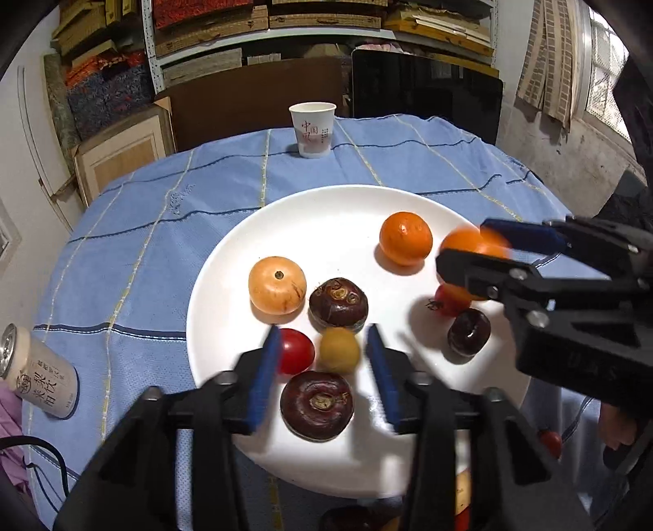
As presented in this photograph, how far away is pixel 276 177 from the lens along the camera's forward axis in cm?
33.8

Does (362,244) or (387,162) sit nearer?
(362,244)

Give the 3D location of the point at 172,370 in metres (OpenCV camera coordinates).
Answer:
(-0.117, 0.079, 0.159)

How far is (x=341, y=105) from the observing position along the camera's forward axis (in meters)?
1.038

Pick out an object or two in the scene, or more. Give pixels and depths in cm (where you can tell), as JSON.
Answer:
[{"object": "blurred orange", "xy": [469, 246]}, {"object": "small yellow-brown fruit", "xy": [340, 350], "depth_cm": 13.0}, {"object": "red tomato", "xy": [295, 357], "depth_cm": 13.7}, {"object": "cup", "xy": [312, 129], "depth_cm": 33.4}, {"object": "dark chestnut", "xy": [316, 404], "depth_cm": 12.1}, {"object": "white plate", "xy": [253, 228], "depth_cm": 21.1}]

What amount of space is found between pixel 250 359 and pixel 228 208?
0.801ft

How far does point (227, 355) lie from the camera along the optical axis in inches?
5.83

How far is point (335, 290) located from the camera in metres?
0.170

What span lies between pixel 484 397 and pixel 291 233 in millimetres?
198

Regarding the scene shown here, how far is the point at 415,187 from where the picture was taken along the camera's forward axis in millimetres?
313

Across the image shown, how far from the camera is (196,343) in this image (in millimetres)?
137

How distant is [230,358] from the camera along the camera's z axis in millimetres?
149

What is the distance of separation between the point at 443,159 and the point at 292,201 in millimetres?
312

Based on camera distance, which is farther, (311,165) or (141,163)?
(141,163)

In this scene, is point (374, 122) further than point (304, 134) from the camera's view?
Yes

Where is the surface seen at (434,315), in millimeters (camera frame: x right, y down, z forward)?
(87, 36, 179)

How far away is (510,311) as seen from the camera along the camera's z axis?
7.4 centimetres

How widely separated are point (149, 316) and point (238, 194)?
0.194 metres
